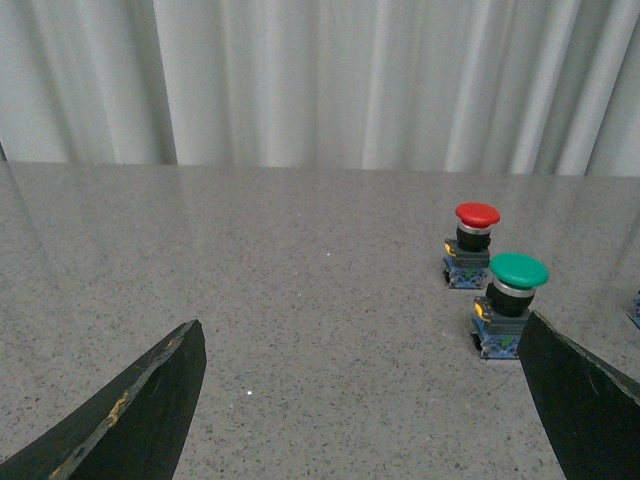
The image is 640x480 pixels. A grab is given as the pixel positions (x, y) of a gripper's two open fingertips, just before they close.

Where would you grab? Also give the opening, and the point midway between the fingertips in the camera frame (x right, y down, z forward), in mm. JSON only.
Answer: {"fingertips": [[467, 288], [553, 314]], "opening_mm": 60, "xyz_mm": [139, 40, 292]}

